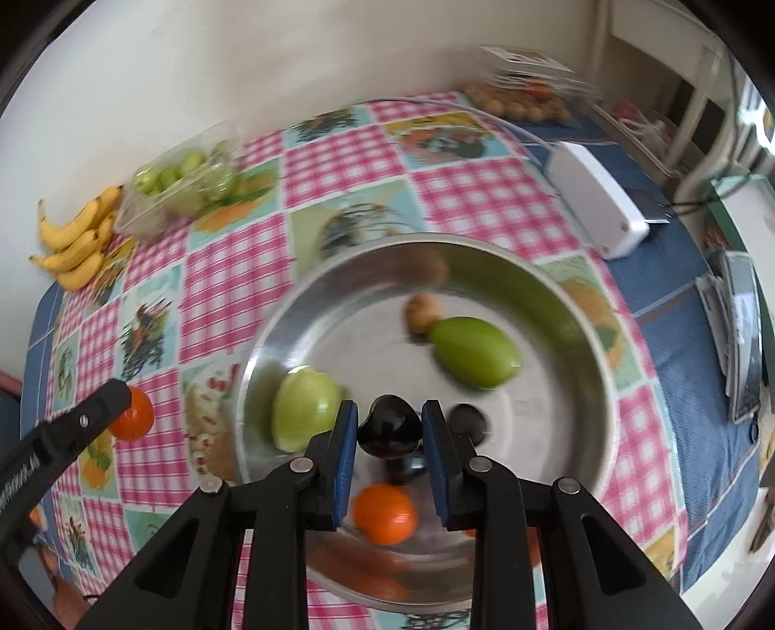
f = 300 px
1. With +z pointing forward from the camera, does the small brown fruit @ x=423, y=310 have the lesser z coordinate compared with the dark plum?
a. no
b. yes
a
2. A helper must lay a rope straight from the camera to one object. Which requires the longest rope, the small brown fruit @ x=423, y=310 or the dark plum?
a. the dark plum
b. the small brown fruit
b
